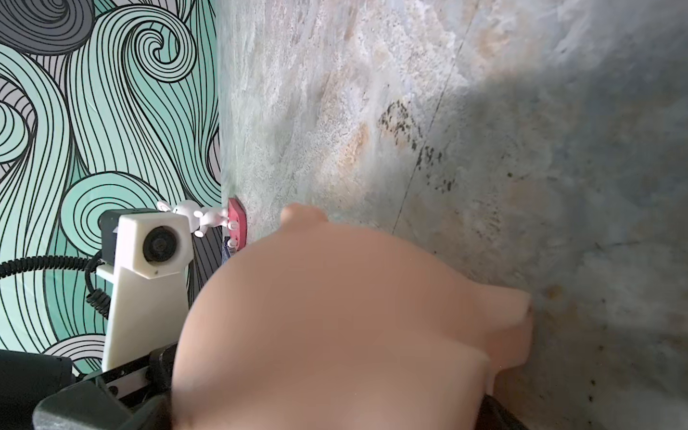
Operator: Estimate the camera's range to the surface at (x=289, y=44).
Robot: approximately 266 mm
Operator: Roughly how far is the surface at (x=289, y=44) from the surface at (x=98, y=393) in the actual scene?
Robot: approximately 251 mm
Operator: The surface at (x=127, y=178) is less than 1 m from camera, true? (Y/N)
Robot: Y
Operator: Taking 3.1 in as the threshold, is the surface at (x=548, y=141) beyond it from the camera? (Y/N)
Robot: Y
